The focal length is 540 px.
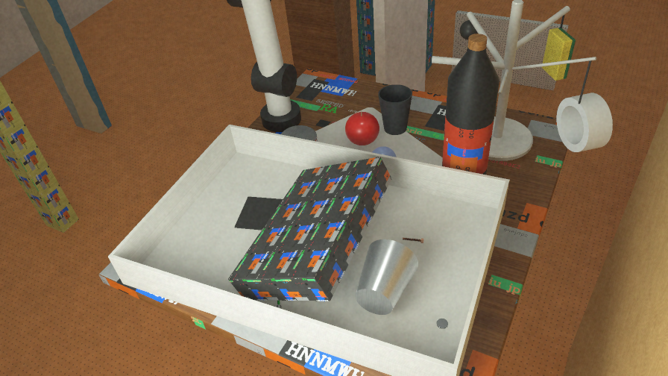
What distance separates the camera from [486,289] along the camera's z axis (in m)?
0.900

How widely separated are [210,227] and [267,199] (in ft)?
0.415

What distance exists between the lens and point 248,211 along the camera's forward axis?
1078mm

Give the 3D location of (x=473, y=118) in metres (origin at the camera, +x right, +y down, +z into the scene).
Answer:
(0.245, -0.123, 0.950)

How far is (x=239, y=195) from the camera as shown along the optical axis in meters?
1.118

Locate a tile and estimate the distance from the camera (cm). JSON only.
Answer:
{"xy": [256, 212], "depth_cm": 107.2}

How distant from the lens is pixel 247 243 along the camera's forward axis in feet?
3.335

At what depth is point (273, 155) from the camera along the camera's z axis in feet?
3.889

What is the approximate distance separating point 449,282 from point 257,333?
1.082 feet

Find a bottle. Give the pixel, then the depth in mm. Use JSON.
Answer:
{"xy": [470, 109], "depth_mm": 939}

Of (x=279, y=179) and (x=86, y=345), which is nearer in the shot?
(x=279, y=179)

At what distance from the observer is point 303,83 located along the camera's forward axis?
4.699 feet

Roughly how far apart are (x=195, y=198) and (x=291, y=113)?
0.311 m

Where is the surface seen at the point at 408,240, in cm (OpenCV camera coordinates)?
(13.6, 9.6, 98.9)

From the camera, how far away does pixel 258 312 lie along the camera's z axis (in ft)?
2.744

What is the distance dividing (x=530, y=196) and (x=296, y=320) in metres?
0.535

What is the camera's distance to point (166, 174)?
259.5cm

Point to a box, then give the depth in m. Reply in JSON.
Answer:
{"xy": [312, 233], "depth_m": 0.882}

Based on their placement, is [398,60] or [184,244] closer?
[184,244]

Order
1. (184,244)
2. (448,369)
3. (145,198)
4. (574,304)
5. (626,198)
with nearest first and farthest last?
(448,369)
(184,244)
(574,304)
(626,198)
(145,198)

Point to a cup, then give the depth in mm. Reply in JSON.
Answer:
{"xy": [395, 110], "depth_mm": 1175}
